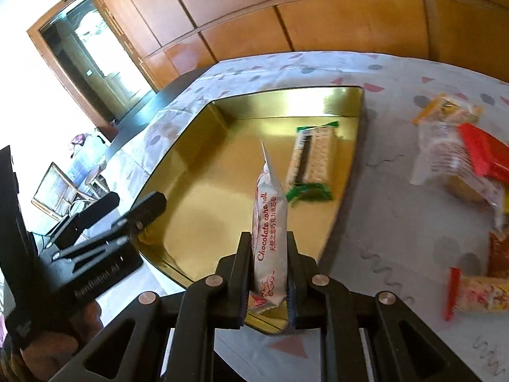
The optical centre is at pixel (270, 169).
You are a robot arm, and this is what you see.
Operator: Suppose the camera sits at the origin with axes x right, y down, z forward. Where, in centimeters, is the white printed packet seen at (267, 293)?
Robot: (0.1, 5.0, 8.6)
